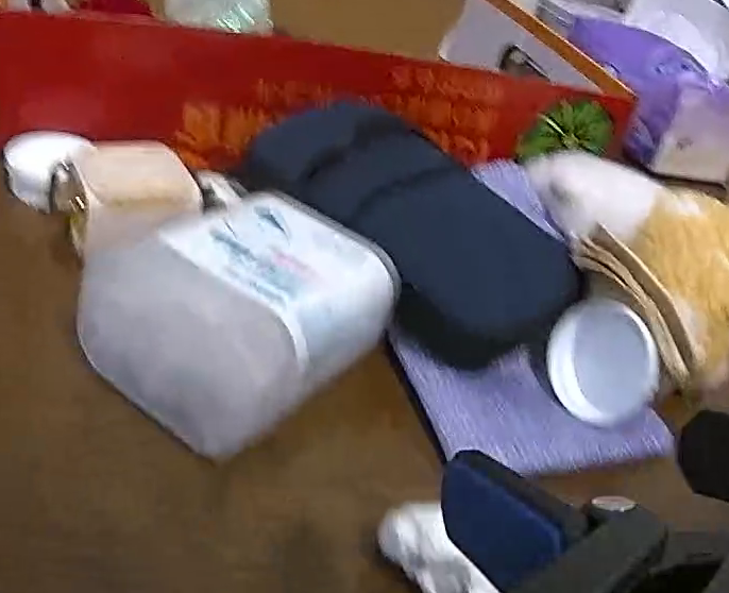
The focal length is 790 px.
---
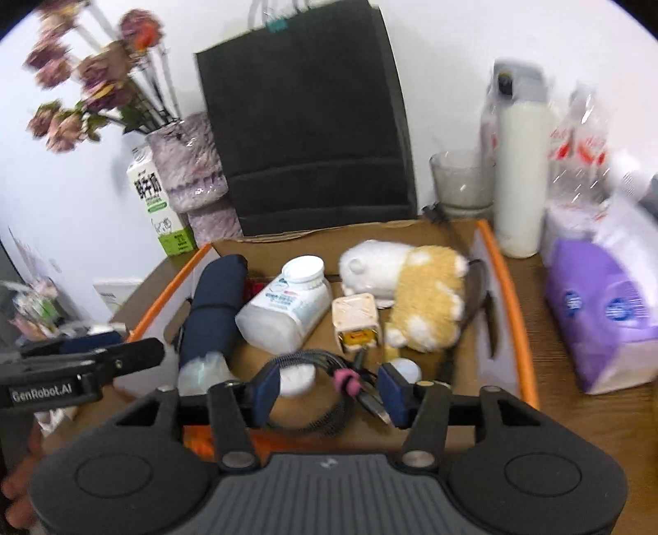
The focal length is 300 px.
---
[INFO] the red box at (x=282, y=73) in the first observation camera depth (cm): 33
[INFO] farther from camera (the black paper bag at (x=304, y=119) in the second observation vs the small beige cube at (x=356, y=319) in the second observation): black paper bag
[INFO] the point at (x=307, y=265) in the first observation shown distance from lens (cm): 24
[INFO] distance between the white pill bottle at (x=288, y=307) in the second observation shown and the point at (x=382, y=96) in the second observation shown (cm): 24
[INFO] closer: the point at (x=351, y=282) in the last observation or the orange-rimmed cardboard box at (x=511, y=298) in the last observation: orange-rimmed cardboard box at (x=511, y=298) in the last observation
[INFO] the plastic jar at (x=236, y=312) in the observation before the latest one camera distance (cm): 21
